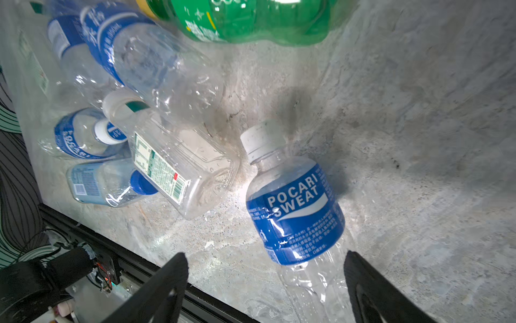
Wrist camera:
(1) If you crop this photo from the bottom edge upward, is the green bottle at (285,21) the last of the two to be cut away, compared with the white cap at (262,139)?
Solution: Yes
(2) If the image is covered over from the bottom upward, is the green bottle at (285,21) hidden before the white cap at (262,139)?
Solution: No
